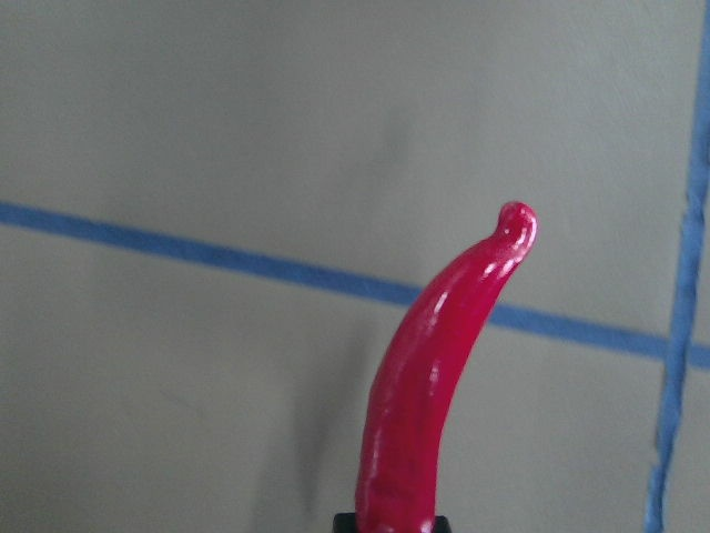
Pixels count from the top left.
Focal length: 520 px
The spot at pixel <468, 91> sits 22.8 cm from the camera.
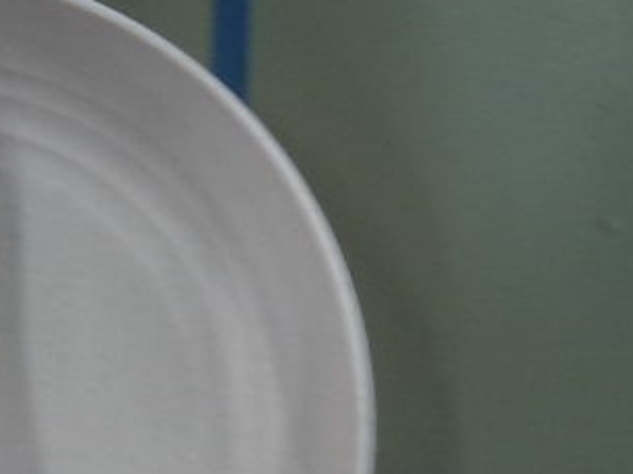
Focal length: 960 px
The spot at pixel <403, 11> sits 26.0 cm from the camera.
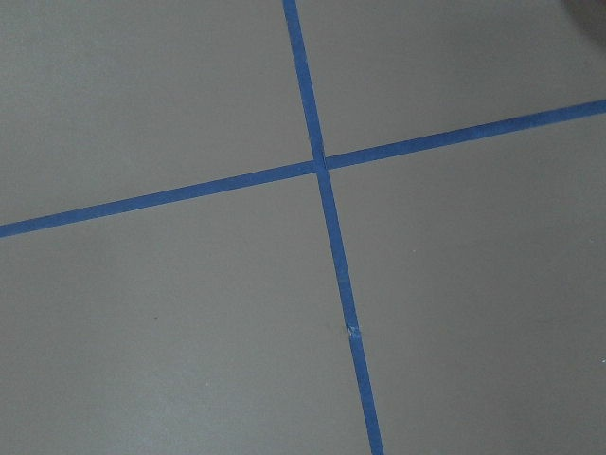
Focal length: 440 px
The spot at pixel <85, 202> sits 37.1 cm from the camera.
